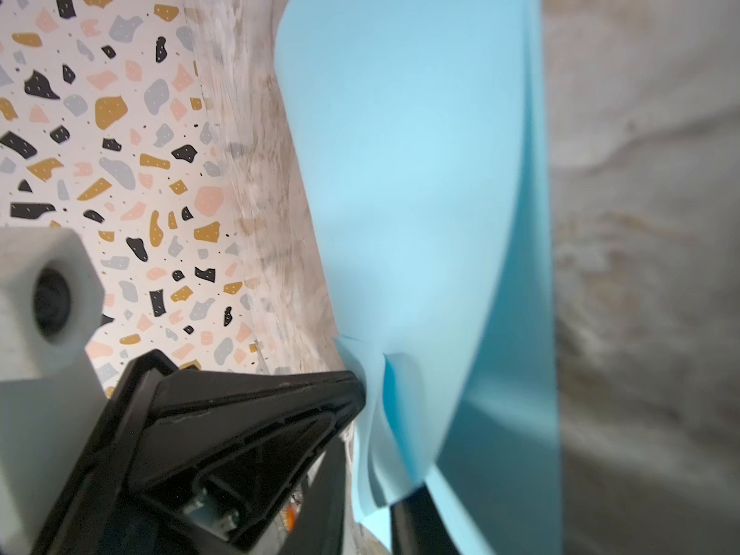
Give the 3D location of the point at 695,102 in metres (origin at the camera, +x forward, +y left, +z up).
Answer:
(0.031, -0.033, 0.016)

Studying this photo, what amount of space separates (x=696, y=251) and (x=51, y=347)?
0.127 metres

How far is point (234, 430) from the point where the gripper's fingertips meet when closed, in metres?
0.050

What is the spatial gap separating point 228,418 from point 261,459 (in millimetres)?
35

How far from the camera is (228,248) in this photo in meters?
0.681

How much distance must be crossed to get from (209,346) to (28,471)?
674 millimetres

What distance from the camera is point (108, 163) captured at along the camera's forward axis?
57.0cm

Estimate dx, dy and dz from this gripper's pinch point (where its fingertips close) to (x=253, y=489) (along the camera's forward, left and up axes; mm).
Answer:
(36, 47, -33)

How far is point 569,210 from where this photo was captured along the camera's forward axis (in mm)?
44

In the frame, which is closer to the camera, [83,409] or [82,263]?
[82,263]

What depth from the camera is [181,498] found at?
10.7 centimetres

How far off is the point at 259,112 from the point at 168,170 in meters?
0.536

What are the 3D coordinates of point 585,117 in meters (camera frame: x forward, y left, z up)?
(0.040, -0.028, 0.019)

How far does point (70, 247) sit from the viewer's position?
8.7cm

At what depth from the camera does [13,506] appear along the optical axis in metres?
0.085

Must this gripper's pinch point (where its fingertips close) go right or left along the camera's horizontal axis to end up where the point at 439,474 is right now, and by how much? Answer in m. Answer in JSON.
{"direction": "right", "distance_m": 0.022}

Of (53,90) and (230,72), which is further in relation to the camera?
(53,90)

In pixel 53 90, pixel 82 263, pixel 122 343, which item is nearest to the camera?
pixel 82 263

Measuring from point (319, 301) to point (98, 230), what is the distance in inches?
25.27

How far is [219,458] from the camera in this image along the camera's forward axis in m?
0.109

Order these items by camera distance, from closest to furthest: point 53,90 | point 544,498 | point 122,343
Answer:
point 544,498
point 53,90
point 122,343

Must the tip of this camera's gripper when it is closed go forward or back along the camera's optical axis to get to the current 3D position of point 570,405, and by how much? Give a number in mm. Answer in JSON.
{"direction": "back", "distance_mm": 44}

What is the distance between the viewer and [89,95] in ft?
1.778

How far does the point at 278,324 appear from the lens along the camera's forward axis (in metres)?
0.322

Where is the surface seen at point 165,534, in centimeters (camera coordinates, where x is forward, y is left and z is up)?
(10.9, 7.1, -8.4)

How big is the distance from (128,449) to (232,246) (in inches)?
24.71

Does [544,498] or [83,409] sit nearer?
[544,498]
